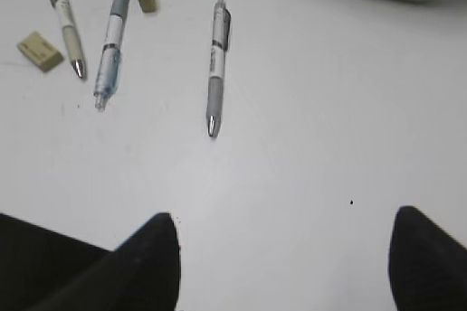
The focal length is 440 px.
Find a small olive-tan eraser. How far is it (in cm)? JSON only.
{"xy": [41, 52], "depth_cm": 37.9}
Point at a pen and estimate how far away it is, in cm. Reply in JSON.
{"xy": [107, 77], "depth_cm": 37.5}
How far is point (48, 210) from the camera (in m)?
0.34
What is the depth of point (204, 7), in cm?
42.1
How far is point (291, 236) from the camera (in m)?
0.33
